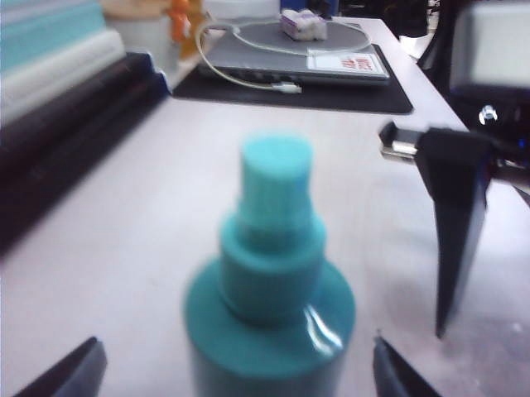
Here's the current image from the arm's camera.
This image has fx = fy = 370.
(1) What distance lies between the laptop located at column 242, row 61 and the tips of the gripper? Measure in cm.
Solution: 42 centimetres
